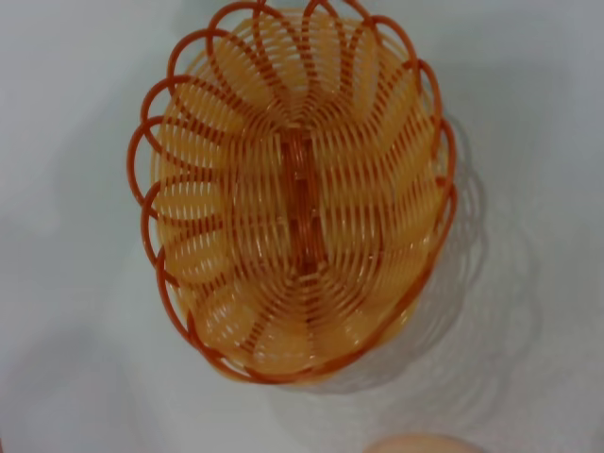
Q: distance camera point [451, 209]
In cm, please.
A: 26.9 centimeters.
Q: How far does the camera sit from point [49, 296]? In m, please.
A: 0.300 meters.
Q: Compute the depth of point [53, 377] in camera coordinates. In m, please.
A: 0.281 meters.
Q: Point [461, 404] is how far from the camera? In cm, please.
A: 24.1 centimeters.
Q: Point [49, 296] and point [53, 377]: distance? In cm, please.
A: 4.3 centimeters.
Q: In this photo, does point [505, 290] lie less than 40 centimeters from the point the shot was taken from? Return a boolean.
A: True
